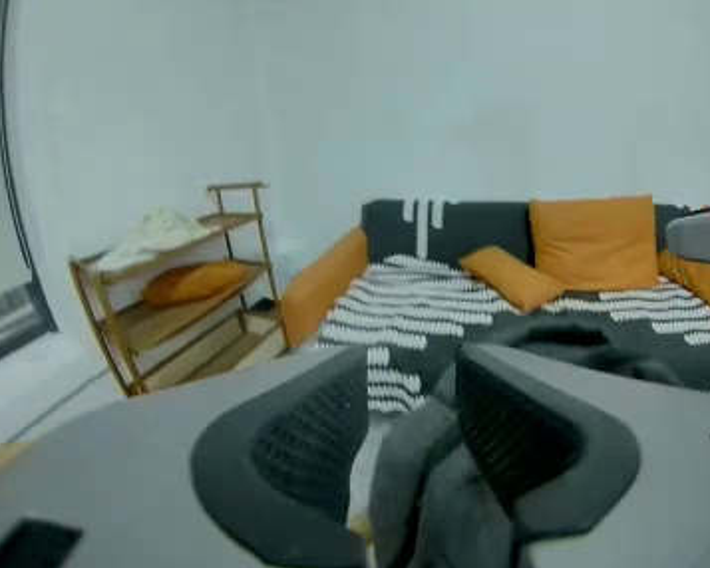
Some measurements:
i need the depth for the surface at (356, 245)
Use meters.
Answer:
1.55 meters.
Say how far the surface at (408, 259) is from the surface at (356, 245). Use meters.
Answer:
0.29 meters.
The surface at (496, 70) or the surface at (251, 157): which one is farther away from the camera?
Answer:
The surface at (251, 157).
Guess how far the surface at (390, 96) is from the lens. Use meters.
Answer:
1.34 meters.
